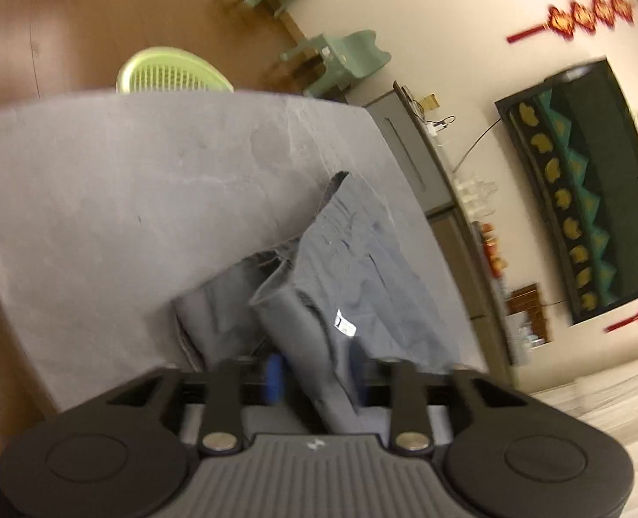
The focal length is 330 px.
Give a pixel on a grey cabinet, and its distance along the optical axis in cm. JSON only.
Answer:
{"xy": [414, 159], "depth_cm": 150.4}

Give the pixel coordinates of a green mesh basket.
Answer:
(171, 72)

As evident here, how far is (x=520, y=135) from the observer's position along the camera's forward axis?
4.622ft

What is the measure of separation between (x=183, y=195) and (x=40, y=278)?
108 mm

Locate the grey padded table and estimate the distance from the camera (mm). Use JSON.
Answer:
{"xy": [119, 202], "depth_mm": 156}

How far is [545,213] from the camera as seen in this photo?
148.7 centimetres

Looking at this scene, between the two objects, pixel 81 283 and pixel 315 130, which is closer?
pixel 81 283

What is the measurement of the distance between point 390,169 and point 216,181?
41.0 cm

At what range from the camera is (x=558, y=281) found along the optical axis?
1.639 metres

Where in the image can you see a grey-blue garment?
(358, 254)

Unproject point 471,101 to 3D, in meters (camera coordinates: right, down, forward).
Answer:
(0.862, -0.898, 1.535)

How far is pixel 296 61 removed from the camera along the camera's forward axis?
1.704m

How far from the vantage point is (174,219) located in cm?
18.4

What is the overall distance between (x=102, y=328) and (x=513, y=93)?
1976 millimetres

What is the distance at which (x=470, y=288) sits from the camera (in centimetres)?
154.5

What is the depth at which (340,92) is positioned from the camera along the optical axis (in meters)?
1.784

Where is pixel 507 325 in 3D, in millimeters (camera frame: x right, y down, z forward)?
(1057, 368, 1572)

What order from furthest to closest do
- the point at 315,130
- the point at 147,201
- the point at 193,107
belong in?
the point at 315,130 > the point at 193,107 > the point at 147,201

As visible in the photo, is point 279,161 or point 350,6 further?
point 350,6

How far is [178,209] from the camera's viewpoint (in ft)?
0.618

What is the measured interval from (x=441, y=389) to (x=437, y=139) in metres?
1.902
